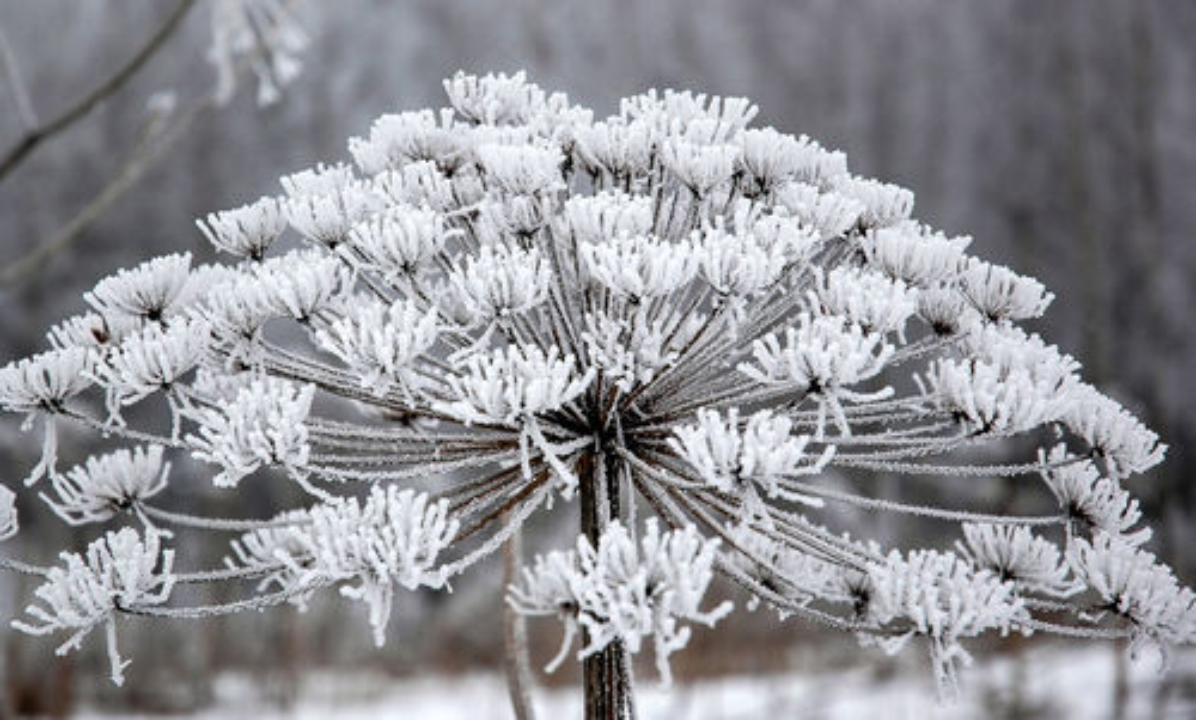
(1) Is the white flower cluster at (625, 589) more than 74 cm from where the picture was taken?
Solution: no
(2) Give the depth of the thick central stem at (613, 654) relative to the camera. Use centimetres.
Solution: 67.2 cm
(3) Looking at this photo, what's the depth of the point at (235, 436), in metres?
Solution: 0.649 m
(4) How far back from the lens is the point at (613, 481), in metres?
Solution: 0.730 m
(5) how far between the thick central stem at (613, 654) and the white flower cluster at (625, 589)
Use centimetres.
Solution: 9.2 cm
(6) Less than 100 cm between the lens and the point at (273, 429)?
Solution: yes
